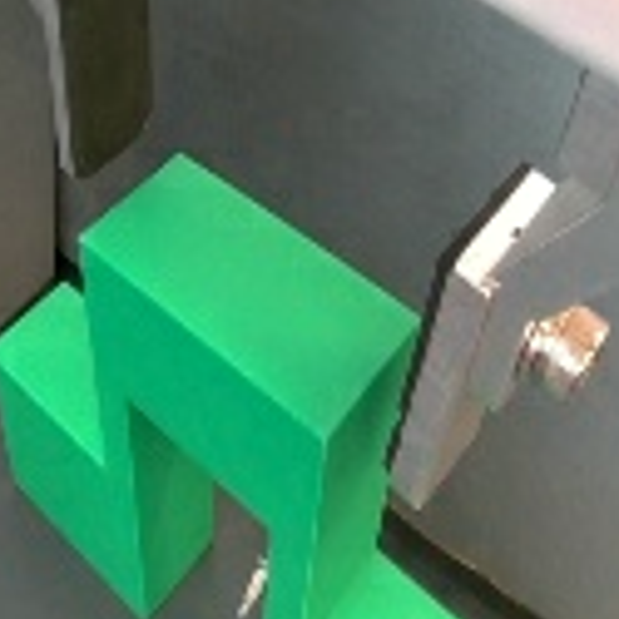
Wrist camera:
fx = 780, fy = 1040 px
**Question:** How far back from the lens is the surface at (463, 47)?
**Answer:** 24.4 cm

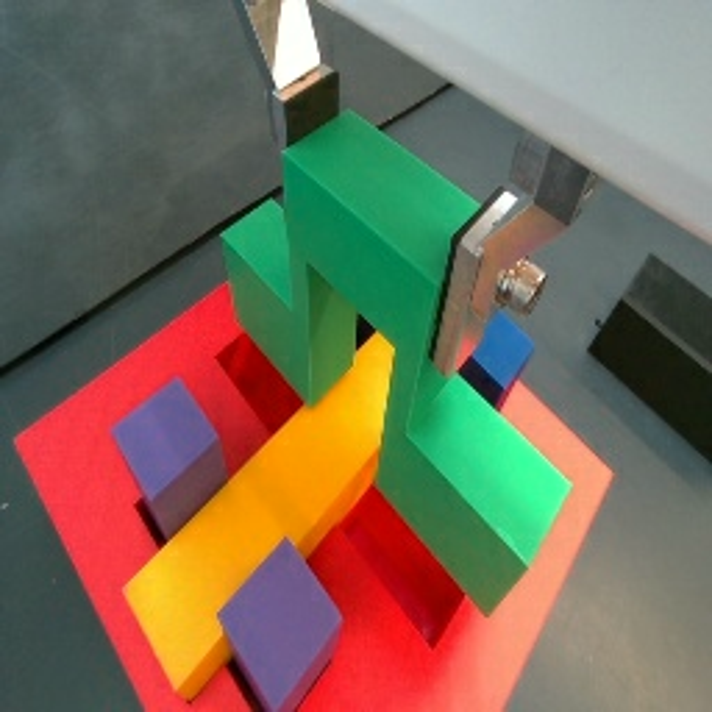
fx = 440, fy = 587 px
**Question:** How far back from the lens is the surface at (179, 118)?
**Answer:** 34.7 cm

